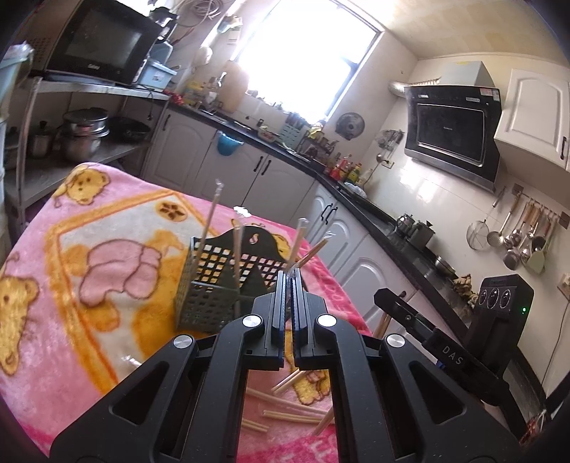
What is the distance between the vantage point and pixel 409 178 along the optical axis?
4.938 feet

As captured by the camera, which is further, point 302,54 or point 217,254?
point 302,54

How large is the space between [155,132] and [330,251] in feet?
4.623

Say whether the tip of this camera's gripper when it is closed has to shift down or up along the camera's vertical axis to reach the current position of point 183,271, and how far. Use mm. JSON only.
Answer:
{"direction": "down", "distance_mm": 27}

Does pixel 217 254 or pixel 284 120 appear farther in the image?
pixel 284 120

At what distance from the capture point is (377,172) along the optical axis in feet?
6.188

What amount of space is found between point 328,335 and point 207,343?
0.151ft

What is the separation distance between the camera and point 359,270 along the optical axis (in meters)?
0.915

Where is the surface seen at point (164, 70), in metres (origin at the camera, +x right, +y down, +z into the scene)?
(-0.717, -0.933, 0.913)

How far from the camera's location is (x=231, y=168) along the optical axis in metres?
1.515

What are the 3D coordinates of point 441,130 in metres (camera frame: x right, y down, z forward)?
(1.064, -0.659, 1.102)

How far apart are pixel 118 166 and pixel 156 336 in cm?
121.1

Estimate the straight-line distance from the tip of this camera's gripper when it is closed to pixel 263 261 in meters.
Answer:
0.216

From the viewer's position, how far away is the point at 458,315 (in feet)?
1.411

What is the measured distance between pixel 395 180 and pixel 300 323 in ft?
6.123

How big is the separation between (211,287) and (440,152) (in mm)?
1577

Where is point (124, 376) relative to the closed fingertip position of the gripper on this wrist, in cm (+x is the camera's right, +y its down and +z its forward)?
(-18.5, 13.9, 2.7)

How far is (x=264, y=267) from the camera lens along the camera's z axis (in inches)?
13.76

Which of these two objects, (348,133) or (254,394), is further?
(348,133)

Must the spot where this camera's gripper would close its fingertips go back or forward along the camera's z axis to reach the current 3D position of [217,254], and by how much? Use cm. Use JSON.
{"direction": "forward", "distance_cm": 17.3}

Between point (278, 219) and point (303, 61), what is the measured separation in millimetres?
1637

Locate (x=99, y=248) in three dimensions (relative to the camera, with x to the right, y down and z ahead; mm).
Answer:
(-321, 36, 281)

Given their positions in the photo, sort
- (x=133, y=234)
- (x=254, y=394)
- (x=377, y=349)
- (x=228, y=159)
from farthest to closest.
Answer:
(x=228, y=159), (x=133, y=234), (x=254, y=394), (x=377, y=349)

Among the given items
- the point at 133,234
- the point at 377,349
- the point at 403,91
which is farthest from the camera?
the point at 403,91

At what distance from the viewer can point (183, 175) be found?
148.1 cm

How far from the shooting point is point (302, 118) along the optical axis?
193.7 centimetres

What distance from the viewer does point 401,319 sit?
0.530ft
